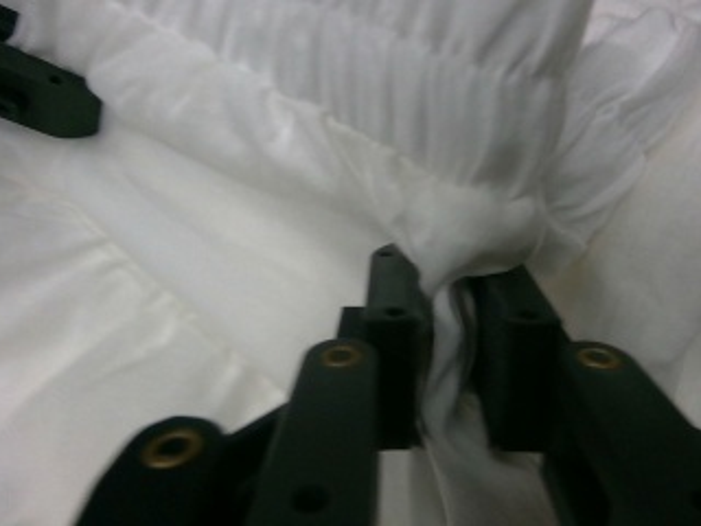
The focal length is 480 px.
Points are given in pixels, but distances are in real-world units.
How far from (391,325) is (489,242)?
0.027 m

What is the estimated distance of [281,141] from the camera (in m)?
0.121

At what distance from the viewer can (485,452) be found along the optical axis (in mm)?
79

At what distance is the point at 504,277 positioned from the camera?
0.286 ft

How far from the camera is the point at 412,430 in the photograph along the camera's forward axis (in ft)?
0.256

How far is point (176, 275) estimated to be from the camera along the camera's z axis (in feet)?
0.525

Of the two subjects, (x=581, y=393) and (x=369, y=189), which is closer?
(x=581, y=393)

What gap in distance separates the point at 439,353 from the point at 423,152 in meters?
0.042

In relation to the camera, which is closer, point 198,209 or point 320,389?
point 320,389

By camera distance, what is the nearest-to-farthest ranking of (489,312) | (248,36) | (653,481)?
(653,481)
(489,312)
(248,36)

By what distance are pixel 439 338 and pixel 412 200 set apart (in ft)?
0.096

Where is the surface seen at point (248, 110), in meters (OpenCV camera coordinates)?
(-0.026, -0.040, 0.128)

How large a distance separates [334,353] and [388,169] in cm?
4.5

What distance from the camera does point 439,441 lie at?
3.17 inches

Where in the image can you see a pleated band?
[467,235]

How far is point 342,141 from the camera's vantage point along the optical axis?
11.1 cm

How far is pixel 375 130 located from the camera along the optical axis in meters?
0.104

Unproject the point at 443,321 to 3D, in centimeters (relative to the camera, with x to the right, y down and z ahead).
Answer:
(1.7, 1.0, 8.4)
